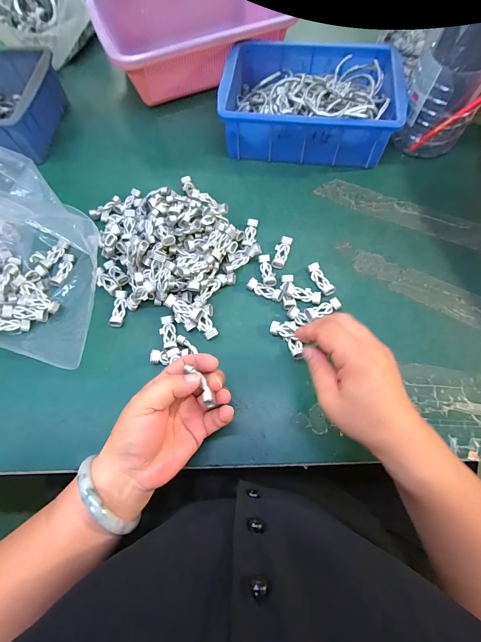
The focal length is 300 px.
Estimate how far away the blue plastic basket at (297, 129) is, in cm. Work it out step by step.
Edge pixels: (216, 102), (407, 107)
Actual size ~ 28.5 cm
Size in the image = sqrt((407 - 216)**2 + (107 - 102)**2) = 191 px
Distance from the camera = focal length * actual size / size in the image = 300 * 28.5 / 191 = 44.8 cm
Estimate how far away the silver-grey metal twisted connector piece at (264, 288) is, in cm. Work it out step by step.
Edge pixels: (247, 283), (282, 298)
Actual size ~ 4.6 cm
Size in the image = sqrt((282 - 247)**2 + (298 - 283)**2) = 38 px
Distance from the camera = focal length * actual size / size in the image = 300 * 4.6 / 38 = 36.3 cm
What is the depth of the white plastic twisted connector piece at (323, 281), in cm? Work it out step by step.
Edge pixels: (310, 264), (331, 295)
Actual size ~ 4.5 cm
Size in the image = sqrt((331 - 310)**2 + (295 - 264)**2) = 37 px
Distance from the camera = focal length * actual size / size in the image = 300 * 4.5 / 37 = 36.5 cm
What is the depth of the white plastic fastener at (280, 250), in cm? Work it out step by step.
Edge pixels: (286, 236), (277, 269)
Actual size ~ 4.3 cm
Size in the image = sqrt((286 - 277)**2 + (269 - 236)**2) = 34 px
Distance from the camera = focal length * actual size / size in the image = 300 * 4.3 / 34 = 37.9 cm
